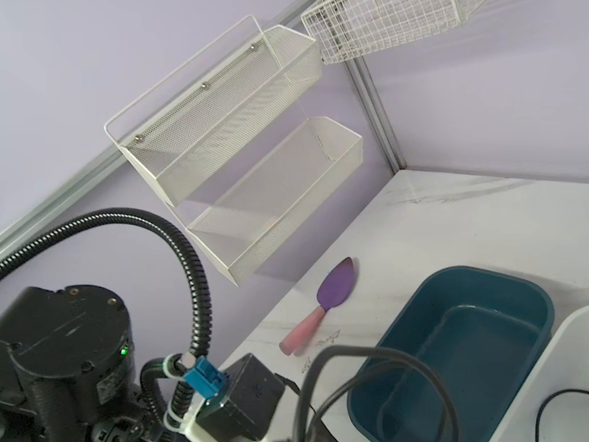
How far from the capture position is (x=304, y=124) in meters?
0.778

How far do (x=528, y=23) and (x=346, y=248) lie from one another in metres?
0.452

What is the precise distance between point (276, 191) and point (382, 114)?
31.5cm

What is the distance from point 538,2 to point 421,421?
0.528m

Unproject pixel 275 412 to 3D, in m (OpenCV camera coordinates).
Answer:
(-0.009, 0.084, 0.179)

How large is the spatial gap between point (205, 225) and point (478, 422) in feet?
1.661

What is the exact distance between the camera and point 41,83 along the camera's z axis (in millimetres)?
566

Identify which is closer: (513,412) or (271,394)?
(271,394)

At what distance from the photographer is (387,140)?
0.916 metres

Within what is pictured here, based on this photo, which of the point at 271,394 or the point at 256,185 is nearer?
the point at 271,394

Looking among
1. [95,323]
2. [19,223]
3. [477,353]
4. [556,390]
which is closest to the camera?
[95,323]

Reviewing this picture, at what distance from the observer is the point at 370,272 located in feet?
2.316

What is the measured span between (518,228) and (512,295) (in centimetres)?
16.7

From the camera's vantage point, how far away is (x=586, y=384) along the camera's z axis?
39.3 centimetres

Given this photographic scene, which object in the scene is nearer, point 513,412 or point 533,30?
point 513,412

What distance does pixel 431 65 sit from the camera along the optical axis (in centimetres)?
71.6

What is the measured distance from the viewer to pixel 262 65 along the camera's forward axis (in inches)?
28.01

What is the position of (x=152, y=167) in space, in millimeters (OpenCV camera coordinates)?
(-232, -81, 641)

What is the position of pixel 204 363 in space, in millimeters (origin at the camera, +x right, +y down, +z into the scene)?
(-44, 65, 187)

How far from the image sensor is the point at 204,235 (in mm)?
705

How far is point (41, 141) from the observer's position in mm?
576

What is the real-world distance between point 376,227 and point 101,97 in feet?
1.762

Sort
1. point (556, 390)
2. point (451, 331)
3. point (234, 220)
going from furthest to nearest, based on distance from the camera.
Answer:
point (234, 220)
point (451, 331)
point (556, 390)
